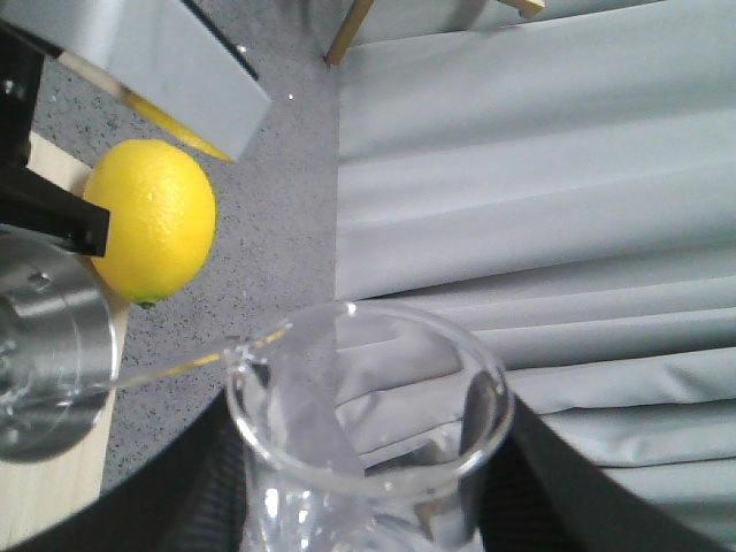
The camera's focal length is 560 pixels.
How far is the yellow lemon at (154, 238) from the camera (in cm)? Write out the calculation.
True span: about 8.2 cm
Edges: (142, 139), (162, 298)
Apparent span = sqrt((162 - 142)^2 + (298 - 139)^2) = 160 px
Distance = focal length * true span / apparent span = 560 * 8.2 / 160 = 28.7 cm
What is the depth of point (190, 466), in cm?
8.1
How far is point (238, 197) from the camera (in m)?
0.47
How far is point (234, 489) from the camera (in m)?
0.09
